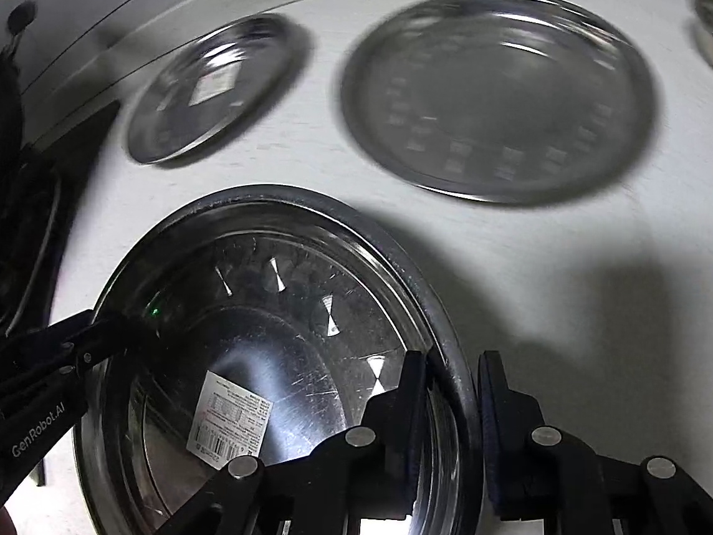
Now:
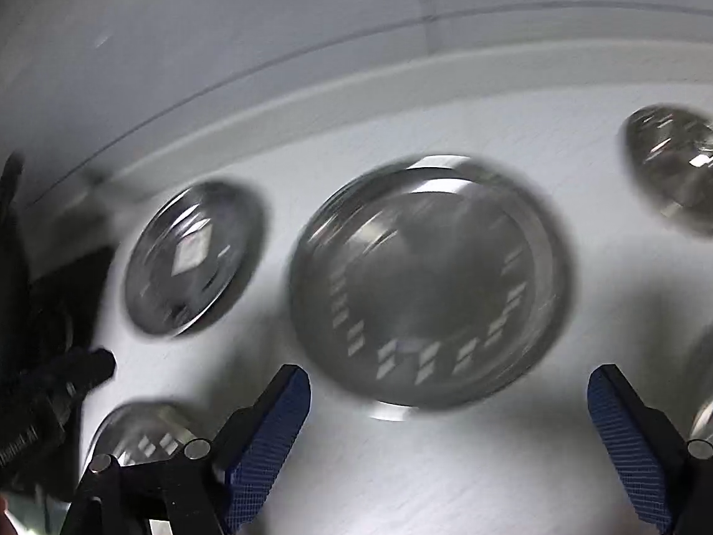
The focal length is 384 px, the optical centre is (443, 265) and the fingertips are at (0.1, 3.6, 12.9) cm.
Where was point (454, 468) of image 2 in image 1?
[541, 259]
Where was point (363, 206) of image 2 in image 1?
[432, 23]
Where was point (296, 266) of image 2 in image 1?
[350, 72]
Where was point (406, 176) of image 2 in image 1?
[481, 2]
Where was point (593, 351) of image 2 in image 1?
[685, 174]
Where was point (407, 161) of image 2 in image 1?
out of view
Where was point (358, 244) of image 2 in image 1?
[426, 54]
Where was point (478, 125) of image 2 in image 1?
out of view
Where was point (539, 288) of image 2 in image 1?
[626, 113]
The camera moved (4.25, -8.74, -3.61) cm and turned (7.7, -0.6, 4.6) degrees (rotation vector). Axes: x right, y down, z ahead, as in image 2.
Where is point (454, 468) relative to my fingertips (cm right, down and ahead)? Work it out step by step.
Match in image 1: (541, 259)
Lens distortion: too large to triangulate
Estimated depth ≈ 18.9 cm
Right of the camera ≈ 0.6 cm
Down from the camera ≈ 11.1 cm
Offset = (right, down, depth) − fingertips = (0.6, 11.1, 18.9) − (0.1, 3.6, 12.9) = (0.5, 7.5, 6.0) cm
Between the fingers? no
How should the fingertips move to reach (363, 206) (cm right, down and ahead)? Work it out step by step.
Match in image 1: (432, 23)
Lens distortion: too large to triangulate
Estimated depth ≈ 28.4 cm
Right of the camera ≈ -6.1 cm
Down from the camera ≈ -4.5 cm
Offset = (right, down, depth) − fingertips = (-6.1, -4.5, 28.4) − (0.1, 3.6, 12.9) = (-6.2, -8.1, 15.5) cm
Between the fingers? no
